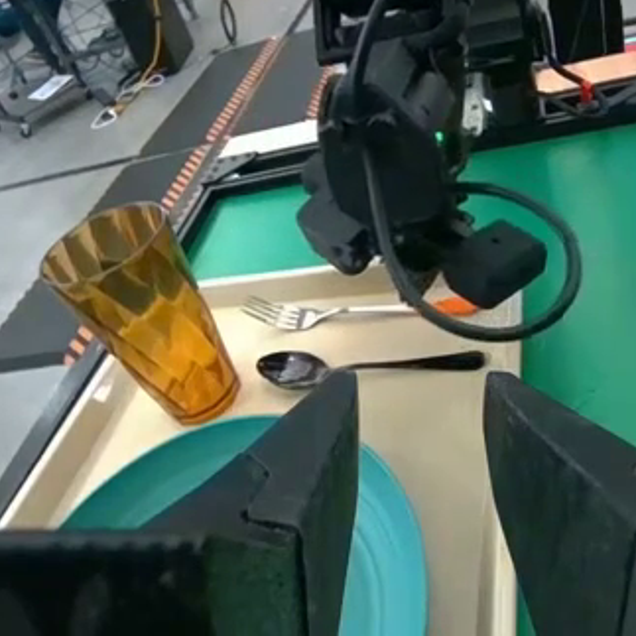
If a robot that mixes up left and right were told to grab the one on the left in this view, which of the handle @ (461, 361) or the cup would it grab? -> the handle
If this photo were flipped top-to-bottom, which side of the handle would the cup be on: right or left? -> left
